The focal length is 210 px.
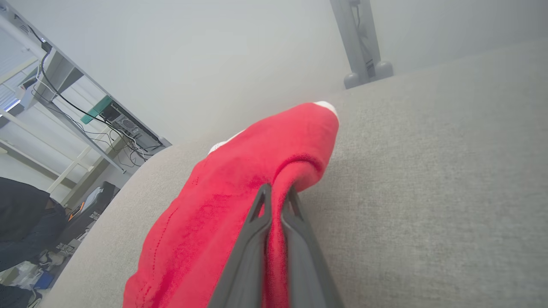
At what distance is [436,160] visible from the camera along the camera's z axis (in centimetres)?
15.9

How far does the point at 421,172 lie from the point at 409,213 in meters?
0.04

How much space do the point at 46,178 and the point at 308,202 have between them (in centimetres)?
251.7

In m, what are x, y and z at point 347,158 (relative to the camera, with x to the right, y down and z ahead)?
(0.073, 0.005, 0.204)

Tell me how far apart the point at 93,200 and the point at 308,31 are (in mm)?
1288

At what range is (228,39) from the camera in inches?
22.56

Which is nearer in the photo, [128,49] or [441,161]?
[441,161]

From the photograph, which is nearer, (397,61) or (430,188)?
(430,188)

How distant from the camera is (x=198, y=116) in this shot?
83.9 cm

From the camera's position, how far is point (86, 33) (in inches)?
26.03

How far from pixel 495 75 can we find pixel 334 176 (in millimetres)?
189

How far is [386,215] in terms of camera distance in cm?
14.8

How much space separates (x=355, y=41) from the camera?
49.2cm

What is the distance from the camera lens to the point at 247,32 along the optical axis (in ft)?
1.79

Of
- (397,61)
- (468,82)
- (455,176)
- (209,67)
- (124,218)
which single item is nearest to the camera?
(455,176)

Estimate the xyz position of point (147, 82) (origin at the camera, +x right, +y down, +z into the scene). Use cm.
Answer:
(-46.2, -26.2, 76.7)

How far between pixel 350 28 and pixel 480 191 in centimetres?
46.7

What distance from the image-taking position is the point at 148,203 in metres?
0.36

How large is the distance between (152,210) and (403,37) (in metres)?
0.60

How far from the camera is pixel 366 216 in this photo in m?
0.15

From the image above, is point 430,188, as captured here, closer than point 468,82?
Yes

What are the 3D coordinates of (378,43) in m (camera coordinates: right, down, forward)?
(0.248, -0.257, 0.482)

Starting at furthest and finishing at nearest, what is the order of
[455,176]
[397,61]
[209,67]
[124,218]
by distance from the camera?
[209,67] → [397,61] → [124,218] → [455,176]
